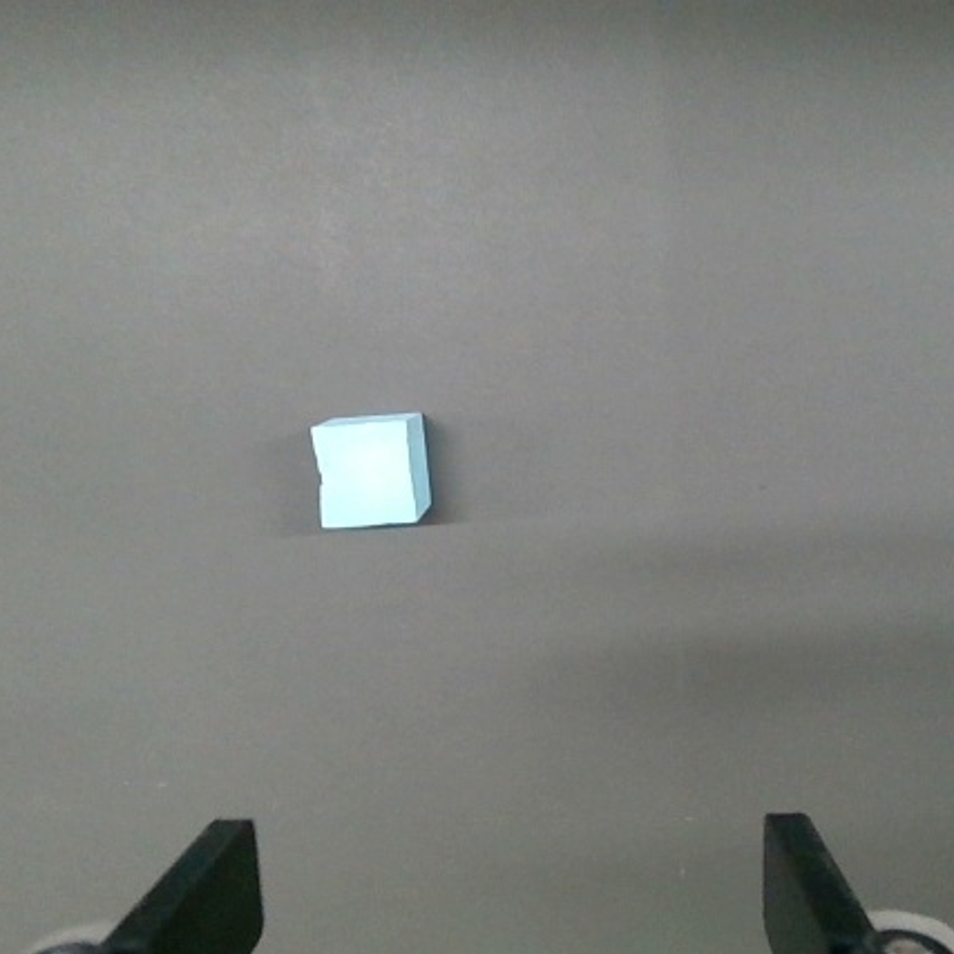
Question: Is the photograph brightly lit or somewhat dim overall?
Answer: Somewhat dim overall.

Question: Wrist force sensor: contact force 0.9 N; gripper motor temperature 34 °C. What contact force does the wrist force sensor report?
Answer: 0.9 N.

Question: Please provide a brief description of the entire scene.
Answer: A single pale blue block rests on a plain grey surface, slightly left of the centre of the view. Two dark gripper fingers are visible at the lower left and lower right, and the surface is otherwise largely empty.

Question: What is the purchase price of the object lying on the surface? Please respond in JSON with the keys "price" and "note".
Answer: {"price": null, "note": "The price cannot be determined from the photo."}

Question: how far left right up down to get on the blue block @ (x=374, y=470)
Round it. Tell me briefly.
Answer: 0.11 metres left and 0.08 metres up, then it's aligned.

